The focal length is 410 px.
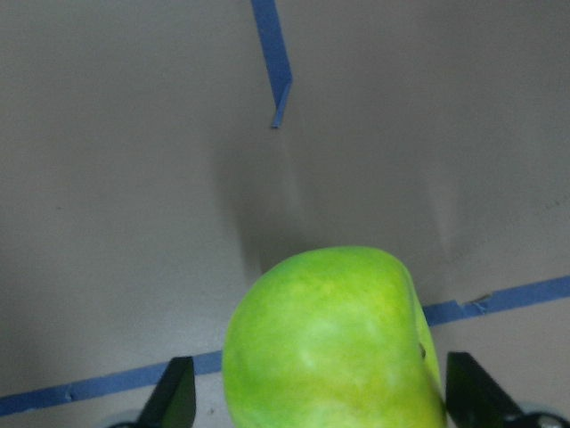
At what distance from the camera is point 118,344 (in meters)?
0.202

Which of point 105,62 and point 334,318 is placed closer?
point 334,318

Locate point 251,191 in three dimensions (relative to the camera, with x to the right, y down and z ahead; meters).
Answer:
(-0.016, -0.010, 0.188)

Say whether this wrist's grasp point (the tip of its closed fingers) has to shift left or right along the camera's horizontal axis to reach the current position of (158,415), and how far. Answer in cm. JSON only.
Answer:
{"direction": "left", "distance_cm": 4.6}

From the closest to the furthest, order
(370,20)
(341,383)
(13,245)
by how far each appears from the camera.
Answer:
(341,383) < (370,20) < (13,245)

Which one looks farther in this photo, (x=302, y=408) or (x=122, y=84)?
(x=122, y=84)

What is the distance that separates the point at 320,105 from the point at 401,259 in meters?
0.078

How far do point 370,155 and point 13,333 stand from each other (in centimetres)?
19.3

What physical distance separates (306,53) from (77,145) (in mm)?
112

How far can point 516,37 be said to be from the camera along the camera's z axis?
0.173 metres

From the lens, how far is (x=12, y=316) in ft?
0.667

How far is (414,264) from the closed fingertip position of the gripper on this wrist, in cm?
6.4

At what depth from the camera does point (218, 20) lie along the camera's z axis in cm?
17.9

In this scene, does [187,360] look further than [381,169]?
No

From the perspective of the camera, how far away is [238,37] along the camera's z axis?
0.180m

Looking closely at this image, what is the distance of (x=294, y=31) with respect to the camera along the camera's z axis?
0.585 feet

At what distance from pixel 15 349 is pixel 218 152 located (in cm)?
14.2

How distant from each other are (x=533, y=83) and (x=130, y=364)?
0.735 ft

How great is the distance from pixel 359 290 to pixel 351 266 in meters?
0.012

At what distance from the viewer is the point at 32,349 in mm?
205

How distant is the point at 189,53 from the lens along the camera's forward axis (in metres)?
0.182

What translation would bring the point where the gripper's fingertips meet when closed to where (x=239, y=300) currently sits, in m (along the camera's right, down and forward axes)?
(-0.034, -0.017, 0.035)

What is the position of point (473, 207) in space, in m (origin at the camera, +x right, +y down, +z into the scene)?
(0.082, -0.003, 0.183)

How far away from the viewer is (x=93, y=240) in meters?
0.195

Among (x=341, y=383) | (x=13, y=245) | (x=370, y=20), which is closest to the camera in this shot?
(x=341, y=383)

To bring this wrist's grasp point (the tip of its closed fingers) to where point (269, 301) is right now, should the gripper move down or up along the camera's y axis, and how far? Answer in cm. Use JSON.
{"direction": "up", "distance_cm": 2.6}

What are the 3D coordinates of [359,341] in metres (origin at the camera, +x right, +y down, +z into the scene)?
(0.024, 0.042, 0.138)
